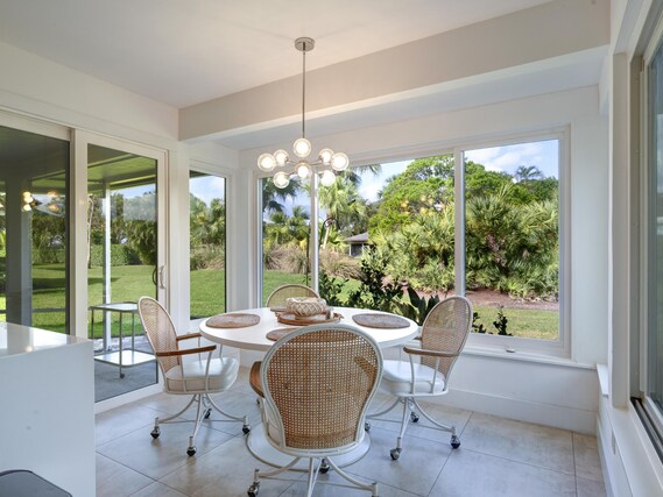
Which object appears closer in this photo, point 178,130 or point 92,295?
point 92,295

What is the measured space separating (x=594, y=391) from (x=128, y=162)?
13.2 feet

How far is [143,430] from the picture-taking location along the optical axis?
2698 millimetres

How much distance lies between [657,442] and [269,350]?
4.91ft

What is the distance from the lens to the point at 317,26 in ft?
7.33

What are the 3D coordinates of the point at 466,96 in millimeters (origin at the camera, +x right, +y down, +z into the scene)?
(1039, -1177, 3012)

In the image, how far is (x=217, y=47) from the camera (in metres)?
2.43

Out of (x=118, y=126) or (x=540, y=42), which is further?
(x=118, y=126)

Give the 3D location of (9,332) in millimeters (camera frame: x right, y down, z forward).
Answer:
(-1107, 289, 1281)

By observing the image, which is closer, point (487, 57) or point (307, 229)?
point (487, 57)

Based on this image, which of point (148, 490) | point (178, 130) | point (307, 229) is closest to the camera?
point (148, 490)

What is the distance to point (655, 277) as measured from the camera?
5.59ft

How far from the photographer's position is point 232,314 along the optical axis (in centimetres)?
279

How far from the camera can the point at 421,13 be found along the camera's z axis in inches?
84.3

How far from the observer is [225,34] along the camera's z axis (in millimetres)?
2290

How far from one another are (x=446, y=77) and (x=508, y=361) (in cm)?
214

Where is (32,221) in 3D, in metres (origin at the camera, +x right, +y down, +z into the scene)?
(-2.09, -0.19, 2.60)

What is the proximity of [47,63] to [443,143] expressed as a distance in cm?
308

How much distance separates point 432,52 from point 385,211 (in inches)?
63.1

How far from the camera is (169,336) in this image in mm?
2655

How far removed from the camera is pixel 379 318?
8.72 ft

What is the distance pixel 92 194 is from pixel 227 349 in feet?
7.30

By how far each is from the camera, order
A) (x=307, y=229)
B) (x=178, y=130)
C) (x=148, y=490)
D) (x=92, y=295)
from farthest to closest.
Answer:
(x=307, y=229) > (x=178, y=130) > (x=92, y=295) > (x=148, y=490)
